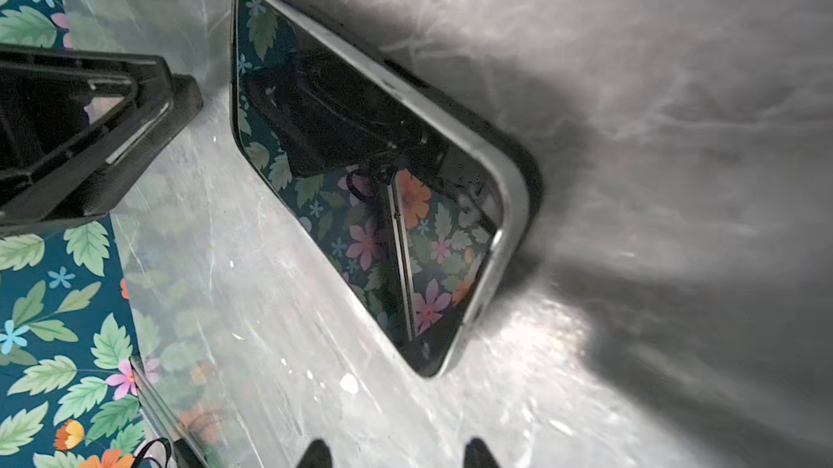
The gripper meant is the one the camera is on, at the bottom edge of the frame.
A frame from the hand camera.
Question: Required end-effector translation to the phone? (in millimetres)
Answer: right by 4, up by 47 and forward by 46

